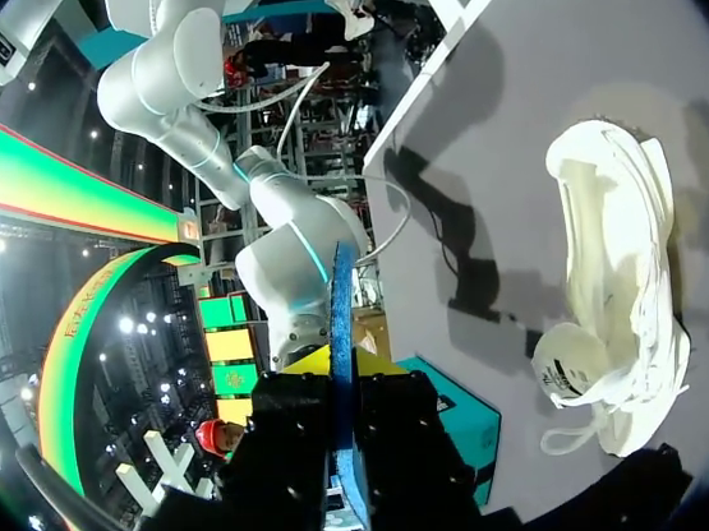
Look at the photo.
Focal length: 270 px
Q1. Give me the direct distance from the spot at pixel <335, 119> to the spot at pixel <478, 456>.
A) 0.61m
B) 2.83m
C) 1.32m
A1. B

Q2. need distance the spot at pixel <445, 368> to the spot at pixel <322, 96>
A) 2.72m
B) 4.46m
A2. A

Q3. Please report how much more distance separates the camera from the spot at pixel <362, 338> than from the spot at pixel <478, 456>.
A) 5.10m
B) 2.69m
A3. B

Q4. What's the camera's distance to the spot at pixel <445, 368>?
A) 0.56m
B) 2.34m
C) 1.15m
D) 0.28m
A4. A

Q5. Please report the distance between the lens and the spot at pixel <335, 119>.
A) 1.49m
B) 2.47m
A5. B

Q6. What depth does the camera see the spot at pixel <151, 155> at?
A) 10.63m
B) 7.27m
C) 4.97m
A6. C

Q7. When you look at this photo, can you tell me which of the two, the spot at pixel <437, 280> or the spot at pixel <322, 96>, is positioned farther away from the camera that took it?
A) the spot at pixel <322, 96>
B) the spot at pixel <437, 280>
A7. A

